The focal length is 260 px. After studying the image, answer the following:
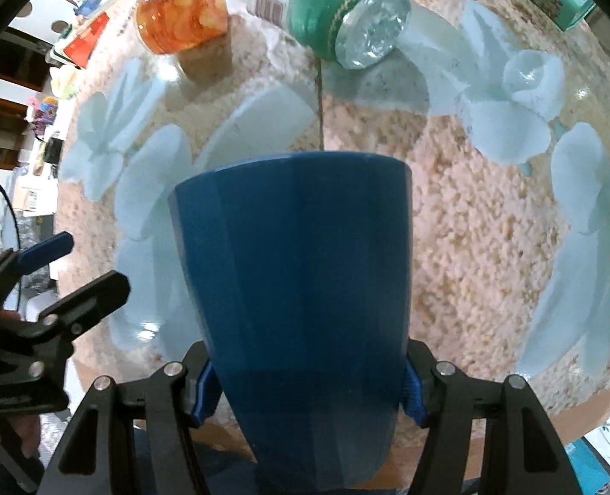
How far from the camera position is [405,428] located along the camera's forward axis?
0.130m

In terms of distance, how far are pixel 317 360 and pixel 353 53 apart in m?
0.133

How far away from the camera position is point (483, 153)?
0.378ft

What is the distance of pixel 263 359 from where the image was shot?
0.062 meters

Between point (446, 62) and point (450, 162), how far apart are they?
0.071m

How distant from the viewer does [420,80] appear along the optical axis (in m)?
0.121

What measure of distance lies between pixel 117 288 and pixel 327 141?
0.132 meters

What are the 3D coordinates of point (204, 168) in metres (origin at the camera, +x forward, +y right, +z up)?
(0.153, -0.063, 0.050)

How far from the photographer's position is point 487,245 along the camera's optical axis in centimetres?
11.7

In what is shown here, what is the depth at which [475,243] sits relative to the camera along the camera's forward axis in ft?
0.391

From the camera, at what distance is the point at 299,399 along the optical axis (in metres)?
0.063

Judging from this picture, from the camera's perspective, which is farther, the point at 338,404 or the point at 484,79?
the point at 484,79

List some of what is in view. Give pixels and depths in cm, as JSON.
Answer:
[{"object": "dark blue cup", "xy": [299, 282], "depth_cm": 5.6}]

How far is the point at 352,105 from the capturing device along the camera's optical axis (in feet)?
0.429

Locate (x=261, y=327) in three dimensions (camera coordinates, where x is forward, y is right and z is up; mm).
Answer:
(60, -10, -19)

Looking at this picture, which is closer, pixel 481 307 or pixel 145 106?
pixel 481 307

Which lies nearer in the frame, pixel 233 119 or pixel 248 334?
pixel 248 334

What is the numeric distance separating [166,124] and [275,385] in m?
0.186
